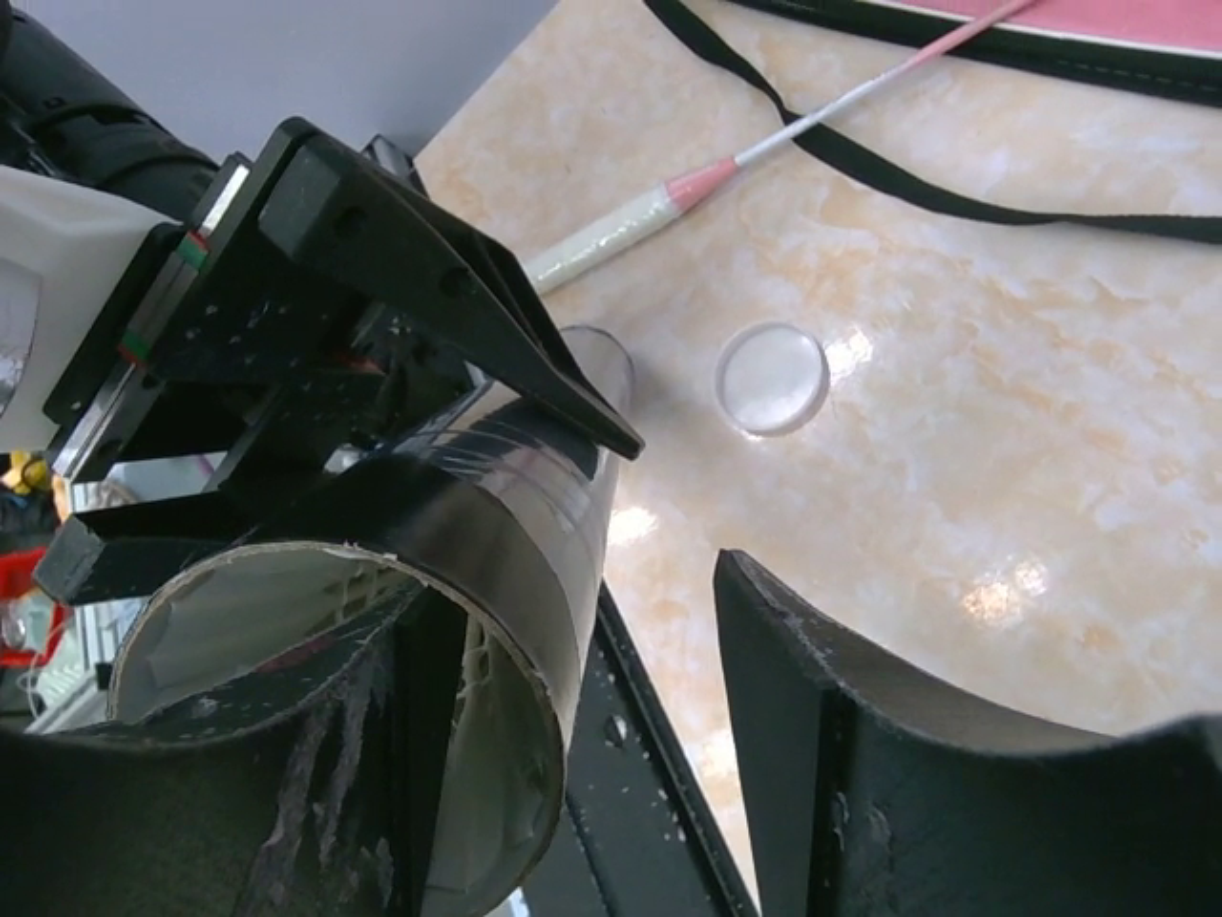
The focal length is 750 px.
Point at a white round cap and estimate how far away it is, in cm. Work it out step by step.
Location: (770, 367)
Edge pixels: (716, 379), (827, 379)
Size in the image = 827 - 716 = 111 px
Physical size ≈ 6.6 cm
Depth = focal length × physical size / size in the image = 750 × 6.6 / 111 = 44.6 cm
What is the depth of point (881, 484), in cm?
38.8
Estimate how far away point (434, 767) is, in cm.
11.9
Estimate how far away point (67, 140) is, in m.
0.183
